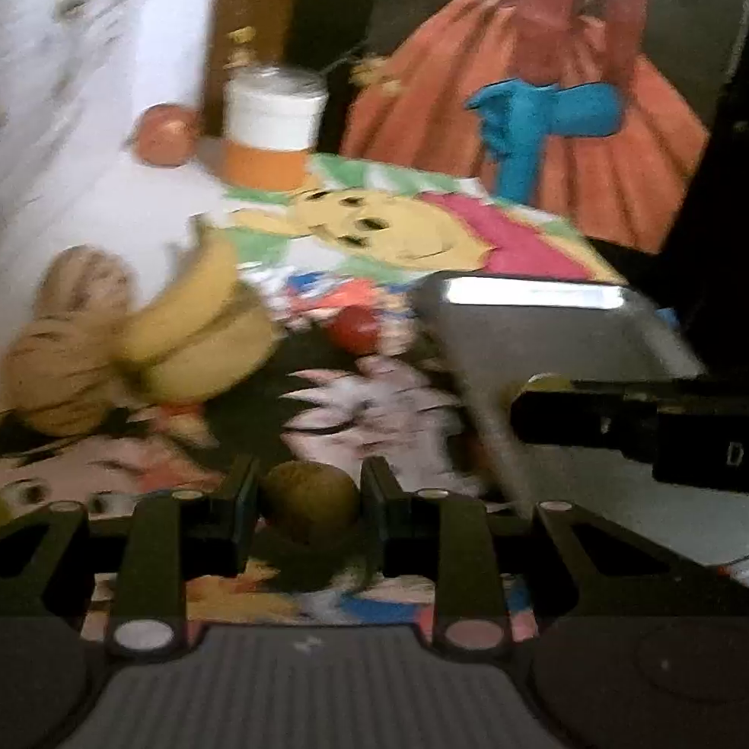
Q1. If the tan round fruit at 56,371 and the red fruit at 356,326 exchange spots in this image, where does the tan round fruit at 56,371 sit relative to the red fruit at 356,326, left or right?
A1. right

Q2. First claim: the tan round fruit at 56,371 is closer to the camera than the red fruit at 356,326. Second claim: the red fruit at 356,326 is closer to the camera than the tan round fruit at 56,371. Which should be rejected, the second claim or the first claim?
A2. the second claim

Q3. If the arm was aimed at the tan round fruit at 56,371 but stopped at the red fruit at 356,326, on which side of its target did it miss, right or left?
A3. right

